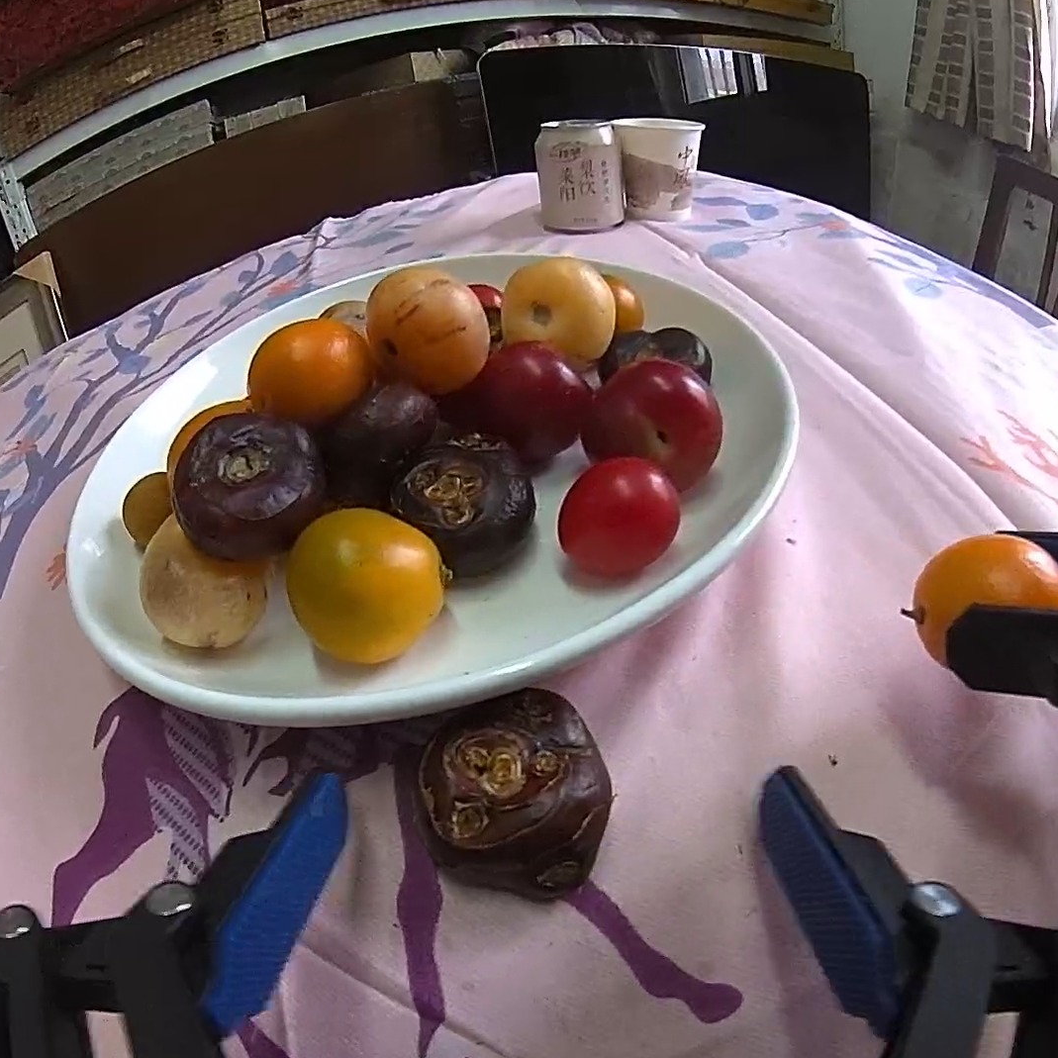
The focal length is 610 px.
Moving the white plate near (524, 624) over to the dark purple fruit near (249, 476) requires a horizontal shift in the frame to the left.
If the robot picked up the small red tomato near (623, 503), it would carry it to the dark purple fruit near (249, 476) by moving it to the left in the frame.
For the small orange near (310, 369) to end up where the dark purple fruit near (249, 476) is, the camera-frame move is 7 mm left, 34 mm down and 16 mm back.
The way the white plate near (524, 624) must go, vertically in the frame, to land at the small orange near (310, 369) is up.
